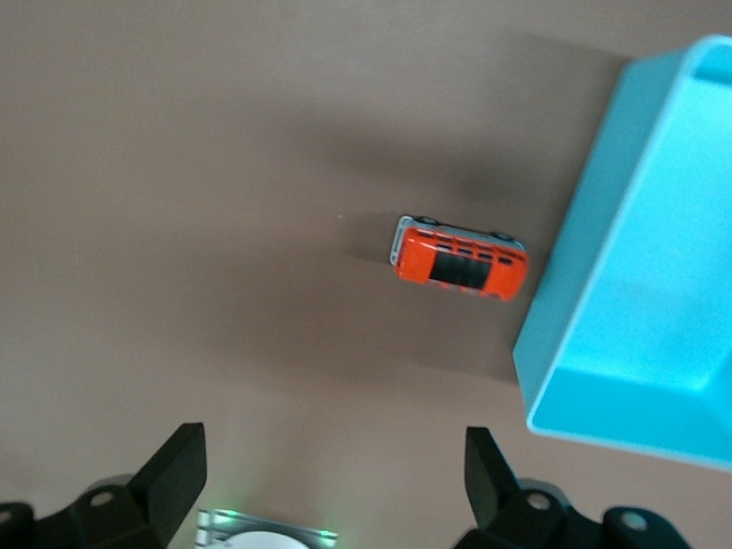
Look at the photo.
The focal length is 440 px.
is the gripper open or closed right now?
It's open, with the two black fingers spread well apart.

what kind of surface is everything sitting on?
A plain, smooth beige-brown surface.

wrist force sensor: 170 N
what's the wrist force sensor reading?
The wrist force sensor reads 170 N.

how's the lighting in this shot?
Dim and uneven, with soft shadows

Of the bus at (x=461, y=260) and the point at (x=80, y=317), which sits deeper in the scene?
the point at (x=80, y=317)

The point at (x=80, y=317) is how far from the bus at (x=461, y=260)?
41.7 centimetres

